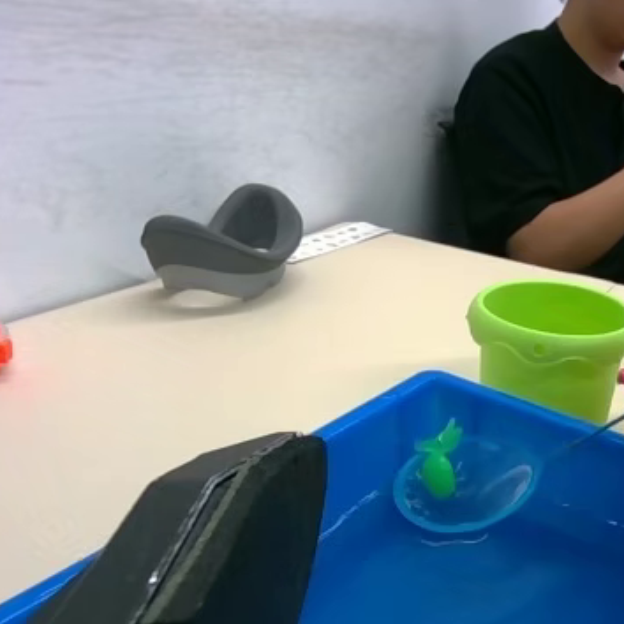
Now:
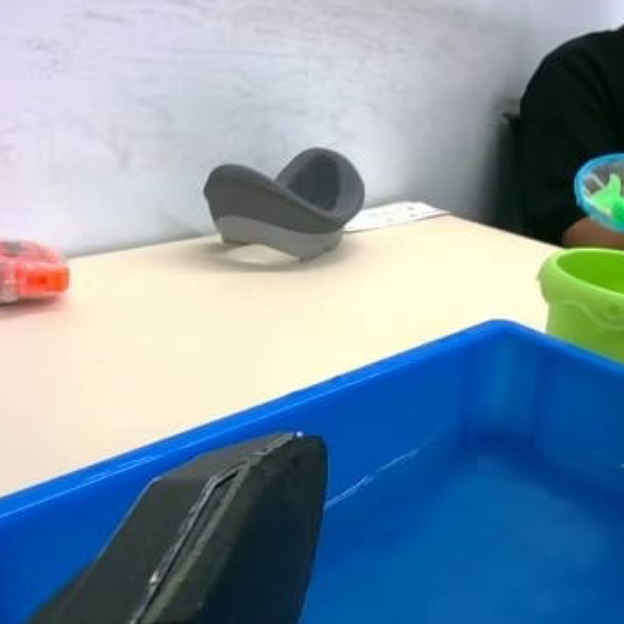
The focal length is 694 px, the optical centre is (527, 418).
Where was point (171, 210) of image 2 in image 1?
[110, 261]
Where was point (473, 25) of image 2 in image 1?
[398, 41]
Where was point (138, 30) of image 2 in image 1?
[57, 89]
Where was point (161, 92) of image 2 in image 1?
[87, 147]
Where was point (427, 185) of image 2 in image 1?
[367, 204]
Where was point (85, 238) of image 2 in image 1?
[27, 299]
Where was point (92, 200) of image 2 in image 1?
[29, 260]
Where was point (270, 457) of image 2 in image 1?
on the gripper
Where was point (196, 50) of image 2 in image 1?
[119, 101]
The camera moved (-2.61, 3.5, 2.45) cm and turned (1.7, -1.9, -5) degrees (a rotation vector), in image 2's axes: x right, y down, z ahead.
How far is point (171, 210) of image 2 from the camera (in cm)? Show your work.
In image 1: (110, 261)
Lens distortion: small
With the camera's turn undone = (110, 261) rotated by (-1.7, 1.9, 5) degrees = (157, 251)
Disparity in y = 251 − 210 = 41 px
Pixels from centre = 251 − 418 = -167 px
Depth = (focal length × move down − pixels from centre × move ahead) ÷ disparity = (694 × 3.5 − (-167) × 2.45) ÷ 41 = (2429 − (-409.15)) ÷ 41 = 2838.15 ÷ 41 = 69.2 cm
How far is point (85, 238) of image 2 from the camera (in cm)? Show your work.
In image 1: (27, 299)
Lens distortion: small
With the camera's turn undone = (27, 299) rotated by (-1.7, 1.9, 5) degrees = (75, 282)
Disparity in y = 282 − 238 = 44 px
Pixels from centre = 282 − 418 = -136 px
Depth = (focal length × move down − pixels from centre × move ahead) ÷ disparity = (694 × 3.5 − (-136) × 2.45) ÷ 44 = (2429 − (-333.2)) ÷ 44 = 2762.2 ÷ 44 = 62.8 cm
